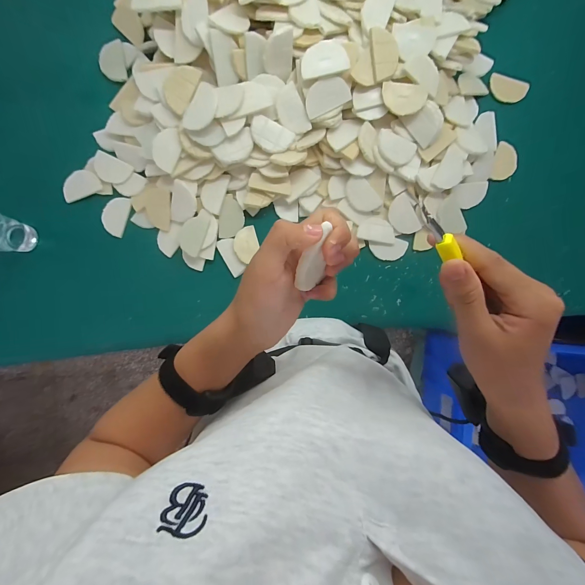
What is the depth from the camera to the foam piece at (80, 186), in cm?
50.3
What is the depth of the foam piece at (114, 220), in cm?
50.9
